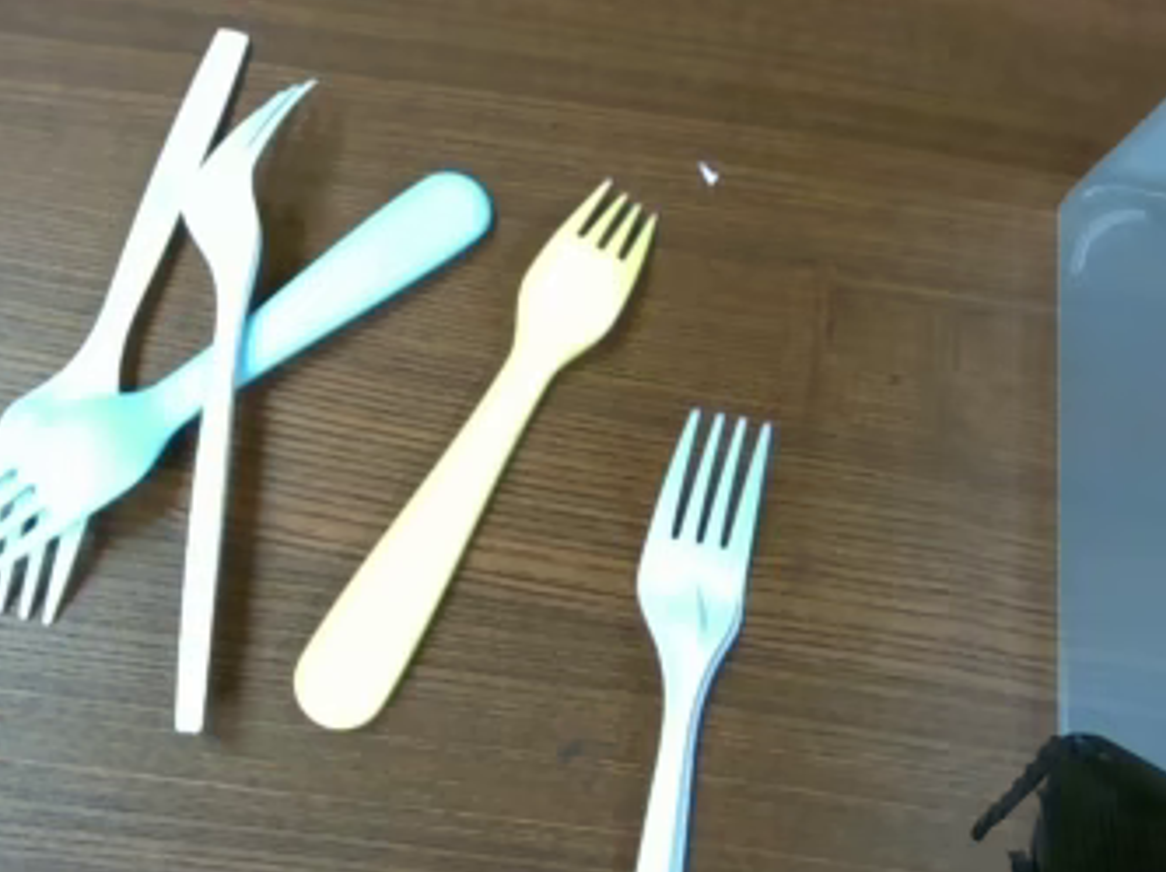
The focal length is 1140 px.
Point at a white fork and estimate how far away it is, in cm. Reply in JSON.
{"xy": [698, 548], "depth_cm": 28.2}
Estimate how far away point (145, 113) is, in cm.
31.1
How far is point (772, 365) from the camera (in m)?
0.303
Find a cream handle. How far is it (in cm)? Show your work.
Position in the image: (365, 642)
Opposite edges: (314, 720), (551, 364)
Size in pixels = √((551 - 314)² + (720 - 364)²) = 428 px
Physical size ≈ 10.5 cm
Distance from the camera = focal length · physical size / size in pixels = 1140 · 10.5 / 428 = 28.0 cm
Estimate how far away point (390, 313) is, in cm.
29.8
